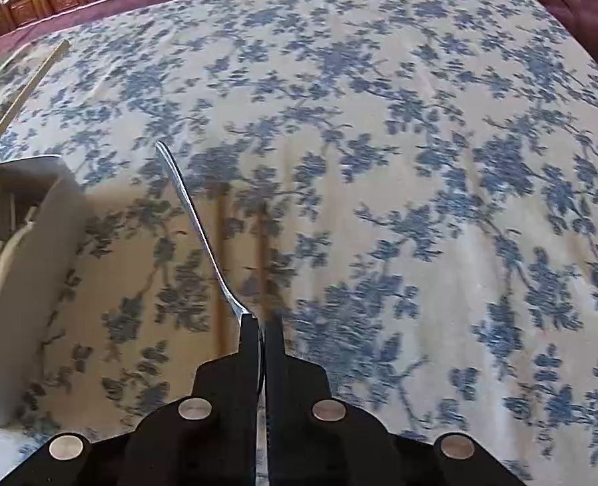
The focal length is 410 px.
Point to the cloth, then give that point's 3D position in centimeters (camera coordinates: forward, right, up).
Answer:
(461, 178), at (28.3, 12.0, 4.6)

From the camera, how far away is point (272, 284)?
0.251 metres

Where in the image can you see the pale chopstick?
(12, 112)

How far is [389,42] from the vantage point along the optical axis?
414mm

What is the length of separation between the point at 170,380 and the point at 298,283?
0.096 metres

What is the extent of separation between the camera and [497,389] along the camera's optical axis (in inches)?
7.58

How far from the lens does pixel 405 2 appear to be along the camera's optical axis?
48.6 cm

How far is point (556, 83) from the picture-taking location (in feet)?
1.133

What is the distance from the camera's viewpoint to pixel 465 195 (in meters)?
0.273

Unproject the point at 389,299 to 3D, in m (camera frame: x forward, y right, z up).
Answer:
(0.235, 0.053, -0.033)

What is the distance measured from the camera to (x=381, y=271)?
24.7 cm

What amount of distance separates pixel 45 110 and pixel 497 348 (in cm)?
55.0

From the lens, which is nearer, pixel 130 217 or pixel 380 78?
pixel 130 217

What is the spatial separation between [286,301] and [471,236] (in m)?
0.127

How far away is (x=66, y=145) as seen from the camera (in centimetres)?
37.8

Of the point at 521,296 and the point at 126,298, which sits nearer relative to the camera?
the point at 521,296

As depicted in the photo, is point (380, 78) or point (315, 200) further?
point (380, 78)

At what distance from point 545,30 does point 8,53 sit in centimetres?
98.7

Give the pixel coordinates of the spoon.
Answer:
(195, 217)

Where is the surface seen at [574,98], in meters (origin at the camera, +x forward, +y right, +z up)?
(0.329, 0.283, 0.141)
